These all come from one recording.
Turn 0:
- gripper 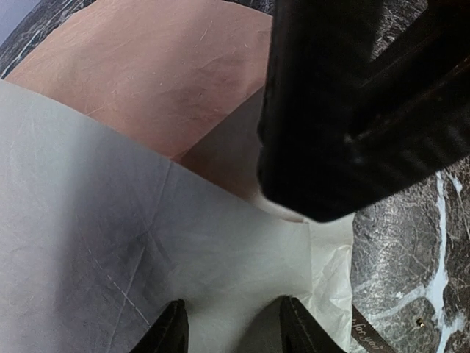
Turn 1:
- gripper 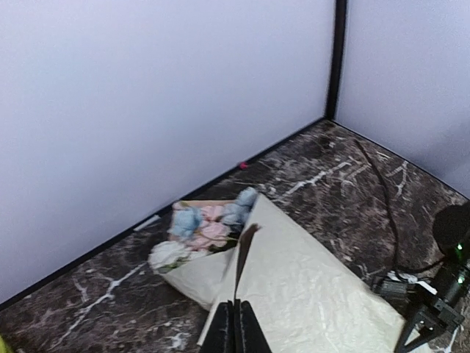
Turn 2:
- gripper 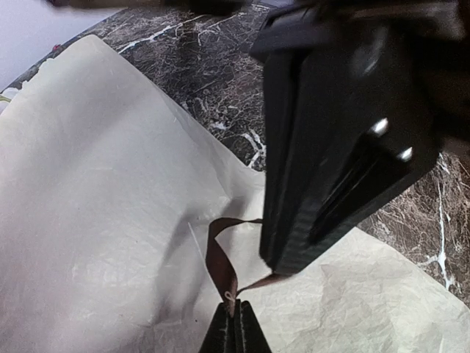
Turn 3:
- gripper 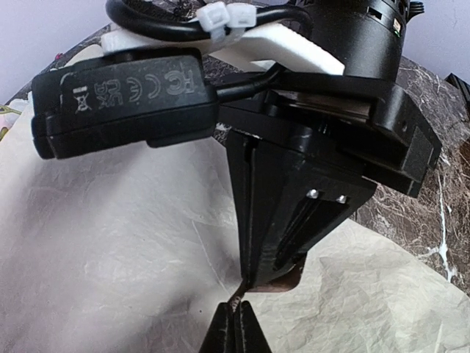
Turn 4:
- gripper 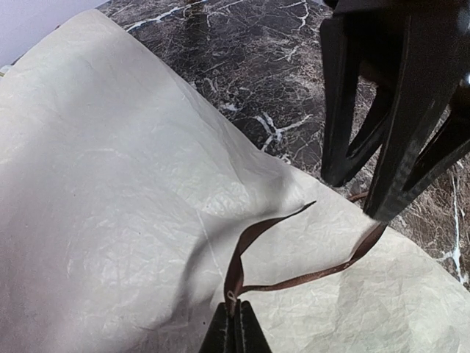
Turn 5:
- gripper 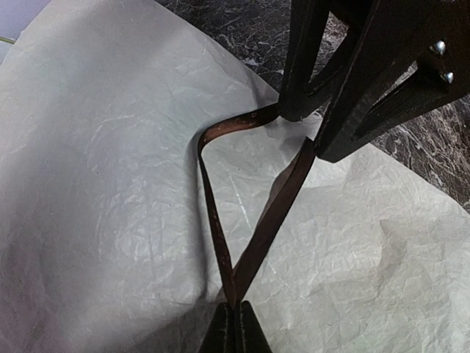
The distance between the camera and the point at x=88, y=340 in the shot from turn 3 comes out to 3.5 inches.
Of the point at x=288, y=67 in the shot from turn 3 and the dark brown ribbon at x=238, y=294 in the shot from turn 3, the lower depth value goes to the point at x=288, y=67 in the shot from turn 3.
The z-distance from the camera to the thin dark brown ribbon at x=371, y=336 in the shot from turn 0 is 3.3 inches.
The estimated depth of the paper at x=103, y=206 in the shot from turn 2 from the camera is 4.9 inches.
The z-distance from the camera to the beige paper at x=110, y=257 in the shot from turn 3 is 4.8 inches.
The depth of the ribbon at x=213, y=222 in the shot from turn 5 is 4.4 inches.
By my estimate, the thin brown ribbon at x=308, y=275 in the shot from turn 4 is 4.9 inches from the camera.
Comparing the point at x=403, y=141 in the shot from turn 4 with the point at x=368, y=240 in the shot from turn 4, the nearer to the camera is the point at x=403, y=141 in the shot from turn 4.
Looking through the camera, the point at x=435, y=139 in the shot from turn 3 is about 2.9 inches away.
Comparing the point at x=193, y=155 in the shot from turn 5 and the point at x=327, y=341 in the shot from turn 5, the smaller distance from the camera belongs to the point at x=327, y=341 in the shot from turn 5.
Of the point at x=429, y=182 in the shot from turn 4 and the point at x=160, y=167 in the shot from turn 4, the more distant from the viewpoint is the point at x=160, y=167 in the shot from turn 4.
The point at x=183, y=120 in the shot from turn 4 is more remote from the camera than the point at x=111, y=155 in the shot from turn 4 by 1.0 inches.
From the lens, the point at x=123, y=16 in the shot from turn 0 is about 7.7 inches away.
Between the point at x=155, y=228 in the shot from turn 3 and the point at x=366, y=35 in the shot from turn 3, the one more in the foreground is the point at x=366, y=35 in the shot from turn 3.
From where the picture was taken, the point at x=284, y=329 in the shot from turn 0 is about 3.4 inches away.
